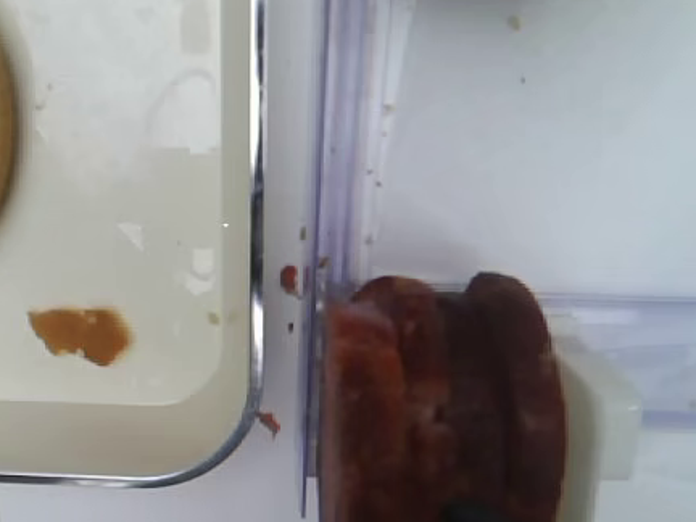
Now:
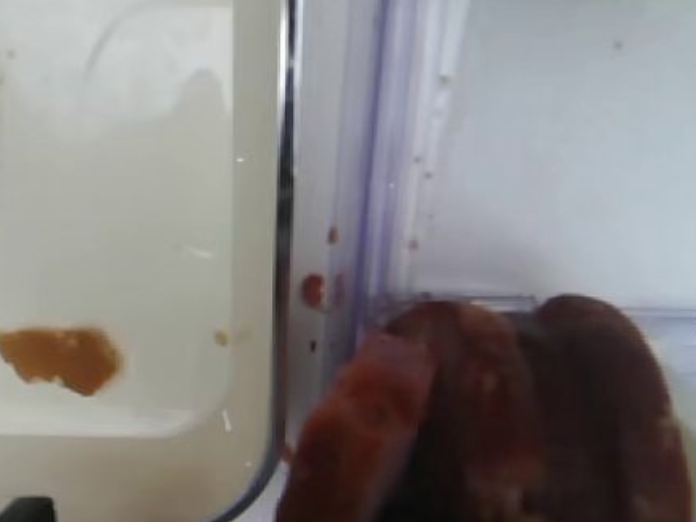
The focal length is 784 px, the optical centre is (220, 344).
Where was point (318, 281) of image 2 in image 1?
[293, 270]
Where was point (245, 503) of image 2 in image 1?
[230, 448]
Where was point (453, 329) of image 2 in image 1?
[388, 292]
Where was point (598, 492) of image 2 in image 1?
[493, 409]
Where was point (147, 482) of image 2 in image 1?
[151, 439]
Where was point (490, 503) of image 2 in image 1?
[407, 414]
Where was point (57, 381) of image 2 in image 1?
[79, 353]
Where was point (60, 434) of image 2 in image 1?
[80, 401]
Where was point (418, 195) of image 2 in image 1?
[371, 199]
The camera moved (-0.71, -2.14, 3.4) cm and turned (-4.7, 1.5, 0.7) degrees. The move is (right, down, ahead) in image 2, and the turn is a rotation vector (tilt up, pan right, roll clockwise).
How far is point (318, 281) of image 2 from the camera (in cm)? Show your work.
In image 1: (293, 270)
Lens distortion: small
Without the rotation = (293, 270) rotated by (4.7, -1.5, -0.7) degrees = (272, 204)
Disparity in y = 204 - 281 = -77 px
Pixels from centre = 204 - 344 = -140 px
Depth = (focal length · move down - pixels from centre · move ahead) / disparity = (784 · (-2.14) - (-140) · 3.4) / (-77) = (-1677.76 - (-476)) / (-77) = -1201.76 / (-77) = 15.6 cm
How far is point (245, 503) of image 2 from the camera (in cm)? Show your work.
In image 1: (230, 448)
Lens distortion: small
Without the rotation = (230, 448) rotated by (4.7, -1.5, -0.7) degrees = (210, 383)
Disparity in y = 383 - 503 = -120 px
Pixels from centre = 383 - 344 = 39 px
Depth = (focal length · move down - pixels from centre · move ahead) / disparity = (784 · (-2.14) - 39 · 3.4) / (-120) = (-1677.76 - 132.6) / (-120) = -1810.36 / (-120) = 15.1 cm
